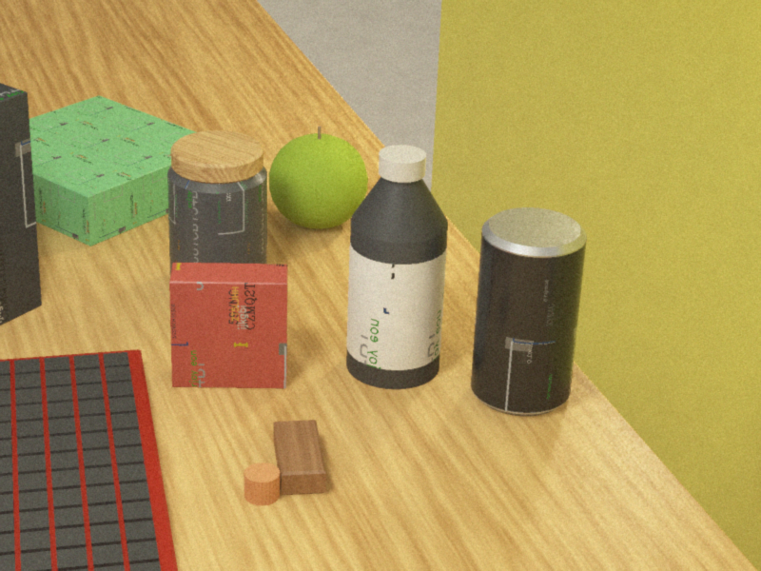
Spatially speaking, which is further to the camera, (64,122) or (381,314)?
(64,122)

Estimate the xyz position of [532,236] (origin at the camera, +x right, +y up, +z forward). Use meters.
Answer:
(0.094, 0.030, 1.006)

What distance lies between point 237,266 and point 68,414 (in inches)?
5.67

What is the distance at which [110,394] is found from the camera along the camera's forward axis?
1022 millimetres

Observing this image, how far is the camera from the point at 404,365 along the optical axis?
1.06 metres

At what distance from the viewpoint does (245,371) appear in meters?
1.06

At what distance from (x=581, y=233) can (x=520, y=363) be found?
0.297ft

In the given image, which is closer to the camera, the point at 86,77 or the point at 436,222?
the point at 436,222

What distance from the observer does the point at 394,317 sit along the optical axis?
3.436 feet

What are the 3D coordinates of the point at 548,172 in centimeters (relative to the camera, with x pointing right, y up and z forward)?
(18.8, 12.6, 181.0)

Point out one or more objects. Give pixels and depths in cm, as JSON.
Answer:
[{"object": "cap", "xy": [262, 483], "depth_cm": 94.3}, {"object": "can", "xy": [527, 310], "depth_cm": 100.9}]

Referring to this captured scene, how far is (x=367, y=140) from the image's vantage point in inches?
57.14

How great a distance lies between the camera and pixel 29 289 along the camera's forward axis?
44.88 inches

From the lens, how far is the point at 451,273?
1.23 m

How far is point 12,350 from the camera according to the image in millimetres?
1099

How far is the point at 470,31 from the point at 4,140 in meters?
0.99

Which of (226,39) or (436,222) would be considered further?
(226,39)

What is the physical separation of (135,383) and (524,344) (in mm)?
250
